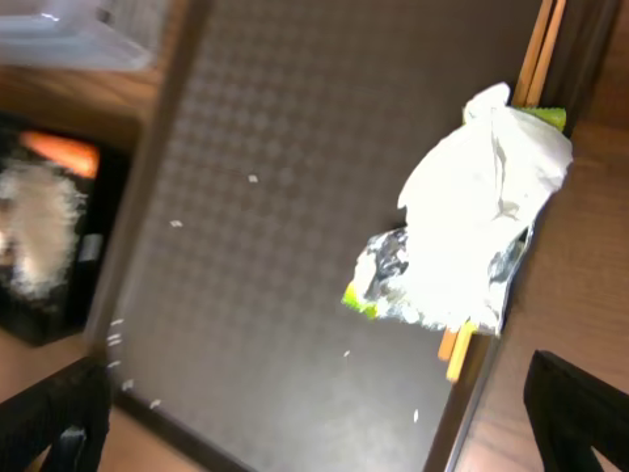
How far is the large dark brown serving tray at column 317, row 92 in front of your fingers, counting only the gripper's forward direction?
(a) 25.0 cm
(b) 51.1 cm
a
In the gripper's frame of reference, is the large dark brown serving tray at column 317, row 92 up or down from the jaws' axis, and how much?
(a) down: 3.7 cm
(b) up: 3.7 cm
b
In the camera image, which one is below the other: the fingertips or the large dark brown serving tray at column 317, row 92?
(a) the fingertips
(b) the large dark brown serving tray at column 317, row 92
a
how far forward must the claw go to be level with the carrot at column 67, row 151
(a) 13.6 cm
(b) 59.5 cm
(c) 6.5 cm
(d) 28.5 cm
d
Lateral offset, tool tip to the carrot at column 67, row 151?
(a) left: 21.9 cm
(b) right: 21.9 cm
a
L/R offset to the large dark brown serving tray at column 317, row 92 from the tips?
left: 0.4 cm
